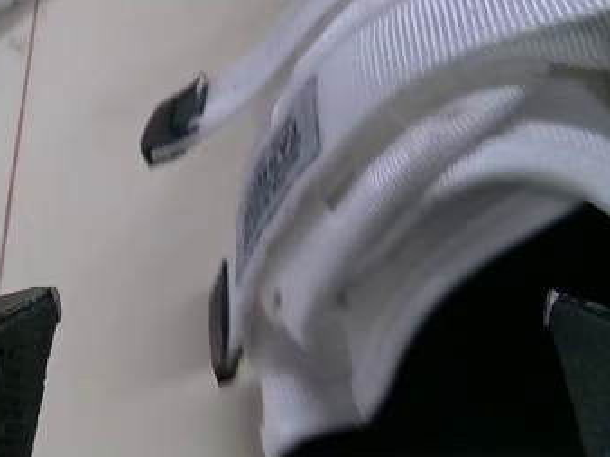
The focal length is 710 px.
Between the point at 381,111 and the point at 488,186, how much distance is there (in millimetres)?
21

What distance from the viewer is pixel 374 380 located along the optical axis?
14.3cm

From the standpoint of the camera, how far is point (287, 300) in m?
0.143

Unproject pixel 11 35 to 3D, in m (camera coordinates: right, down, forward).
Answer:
(-0.163, -0.108, 0.384)

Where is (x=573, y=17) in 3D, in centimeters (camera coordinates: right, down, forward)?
(3.8, -3.0, 10.6)

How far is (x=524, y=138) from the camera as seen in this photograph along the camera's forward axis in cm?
11.3

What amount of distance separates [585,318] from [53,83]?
293mm

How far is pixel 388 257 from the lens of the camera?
0.131 metres

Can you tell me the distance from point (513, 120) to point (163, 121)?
89 mm

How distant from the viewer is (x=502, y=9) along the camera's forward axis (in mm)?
112

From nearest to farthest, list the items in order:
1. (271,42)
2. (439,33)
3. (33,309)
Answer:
(33,309), (439,33), (271,42)

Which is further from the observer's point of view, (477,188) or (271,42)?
(271,42)

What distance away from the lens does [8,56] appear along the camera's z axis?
37.4 cm

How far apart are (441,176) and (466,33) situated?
0.022m

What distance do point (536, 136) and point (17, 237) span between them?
0.775 ft

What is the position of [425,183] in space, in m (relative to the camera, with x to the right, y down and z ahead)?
(0.019, -0.007, 0.118)

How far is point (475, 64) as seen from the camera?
11.2 cm

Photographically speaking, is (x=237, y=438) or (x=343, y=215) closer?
(x=343, y=215)

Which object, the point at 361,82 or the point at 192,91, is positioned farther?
the point at 192,91

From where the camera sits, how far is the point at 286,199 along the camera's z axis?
134 millimetres

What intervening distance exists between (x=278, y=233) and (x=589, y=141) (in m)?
0.057

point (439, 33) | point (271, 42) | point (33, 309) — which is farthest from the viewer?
point (271, 42)

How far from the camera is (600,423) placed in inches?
3.62
